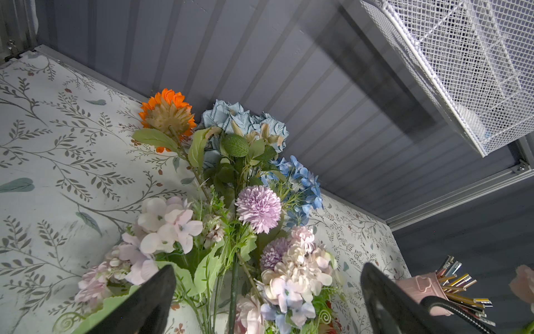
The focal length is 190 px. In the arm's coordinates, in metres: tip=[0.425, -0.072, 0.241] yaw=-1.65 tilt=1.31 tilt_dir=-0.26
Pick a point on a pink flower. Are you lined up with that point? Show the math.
Pink flower: at (258, 203)
Where the gripper would land, going straight down: (159, 329)
Error right in the picture ~ 0.056 m
Error up in the picture ~ 0.118 m
Picture right, in the arm's axes = (cos(yaw), sin(yaw)) = (cos(-1.65), sin(-1.65)) = (-0.079, -0.997)
Picture up, in the arm's axes = (-sin(yaw), cos(yaw)) = (0.997, -0.079)
Move = error right * picture right + error up * picture up = 0.056 * (-0.079, -0.997) + 0.118 * (0.997, -0.079) = (0.113, -0.065) m
Target = tip + move = (0.425, -0.072) + (0.113, -0.065) = (0.538, -0.137) m
Length of the move = sqrt(0.113**2 + (-0.065)**2) = 0.130 m
Lined up (within 0.02 m)? 0.130 >= 0.02, so no
